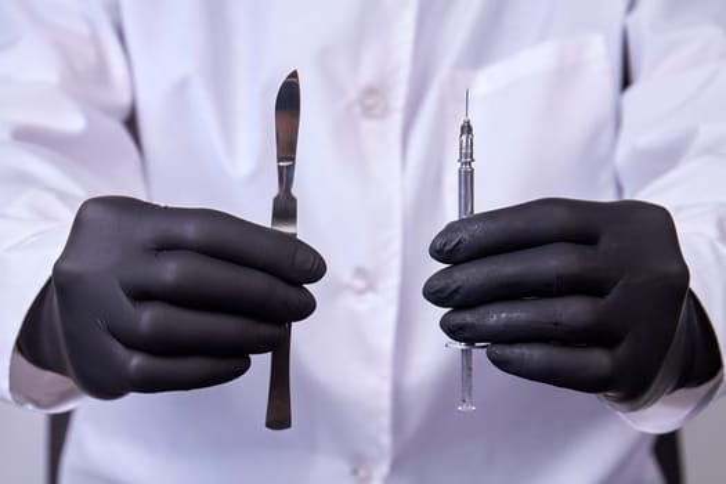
Operator: In terms of distance to the camera, which is greater: the black latex glove at <165, 299> or the spot at pixel <154, 148>? Use a full sentence.
Robot: As for the black latex glove at <165, 299> and the spot at pixel <154, 148>, the farther away is the spot at pixel <154, 148>.
Operator: What's the camera's distance to the syringe at <466, 212>? A rough figure will do. Use a full sentence.
Robot: The camera sees the syringe at <466, 212> at a depth of 61 centimeters.
Operator: What's the depth to the syringe barrel at <466, 190>? A rough figure will do. Use a full sentence.
Robot: The camera sees the syringe barrel at <466, 190> at a depth of 60 centimeters.
Operator: Quick one: depth of the spot at pixel <599, 152>? A rough figure will do. Use a full sentence.
Robot: The spot at pixel <599, 152> has a depth from the camera of 81 centimeters.
Operator: Quick one: depth of the spot at pixel <332, 309>? A rough figure will do. Use a full sentence.
Robot: From the lens, the spot at pixel <332, 309> is about 77 centimeters away.
Operator: Can you tell how far the spot at pixel <445, 296> is from the camera? A rough figure will do. Use a full sentence.
Robot: From the viewpoint of this photo, the spot at pixel <445, 296> is 61 centimeters away.
Operator: Estimate, in the real 3D scene, the distance from the black latex glove at <165, 299> to the syringe at <466, 212>. A rough figure will do. Use a full sentence.
Robot: The vector from the black latex glove at <165, 299> to the syringe at <466, 212> has a length of 15 centimeters.
